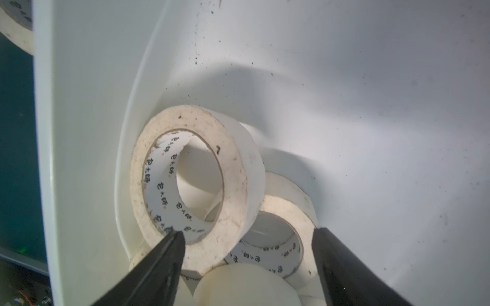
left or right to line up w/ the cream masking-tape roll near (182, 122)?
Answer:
left
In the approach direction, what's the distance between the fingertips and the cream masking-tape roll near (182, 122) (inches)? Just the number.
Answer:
2
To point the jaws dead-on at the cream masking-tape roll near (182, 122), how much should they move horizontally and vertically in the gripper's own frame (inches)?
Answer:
2 left, then 2 up
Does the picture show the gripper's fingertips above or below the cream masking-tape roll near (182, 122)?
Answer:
below
